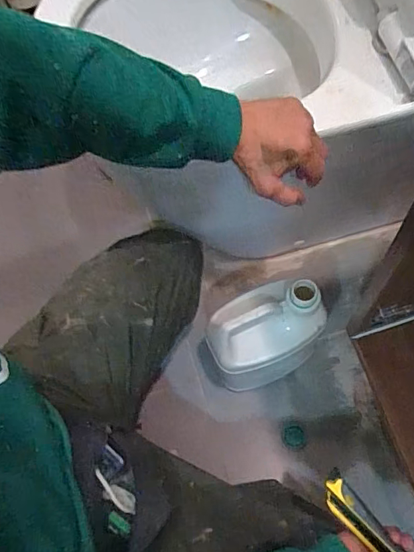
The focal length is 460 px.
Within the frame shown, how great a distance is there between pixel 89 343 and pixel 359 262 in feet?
1.831

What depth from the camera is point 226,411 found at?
0.820 m

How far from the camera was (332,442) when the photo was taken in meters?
0.768

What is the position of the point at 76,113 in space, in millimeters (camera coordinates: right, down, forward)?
(-104, -131, 426)

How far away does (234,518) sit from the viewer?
55.1cm

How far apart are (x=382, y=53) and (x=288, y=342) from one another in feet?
1.303

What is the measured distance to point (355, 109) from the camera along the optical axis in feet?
1.831

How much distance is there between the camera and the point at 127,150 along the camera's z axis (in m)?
0.475

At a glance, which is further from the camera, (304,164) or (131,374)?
(131,374)

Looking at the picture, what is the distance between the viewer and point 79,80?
414mm

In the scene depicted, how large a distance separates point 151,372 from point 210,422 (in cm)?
24.3

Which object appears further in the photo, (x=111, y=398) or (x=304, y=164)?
(x=111, y=398)

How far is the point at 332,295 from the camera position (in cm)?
88.5

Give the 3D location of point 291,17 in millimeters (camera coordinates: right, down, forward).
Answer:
(138, -384, 743)

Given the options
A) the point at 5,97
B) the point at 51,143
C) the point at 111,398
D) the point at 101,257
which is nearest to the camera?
the point at 5,97

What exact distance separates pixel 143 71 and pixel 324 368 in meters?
0.593

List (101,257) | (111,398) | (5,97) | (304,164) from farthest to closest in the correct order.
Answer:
1. (101,257)
2. (111,398)
3. (304,164)
4. (5,97)

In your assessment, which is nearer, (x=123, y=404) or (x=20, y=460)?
(x=20, y=460)

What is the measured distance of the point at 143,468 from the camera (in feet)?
1.724

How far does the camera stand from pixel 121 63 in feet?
1.388

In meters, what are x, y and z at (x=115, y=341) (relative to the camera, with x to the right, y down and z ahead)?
(-0.117, 0.096, 0.626)

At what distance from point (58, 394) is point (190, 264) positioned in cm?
26.1

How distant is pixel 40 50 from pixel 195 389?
60.2 centimetres
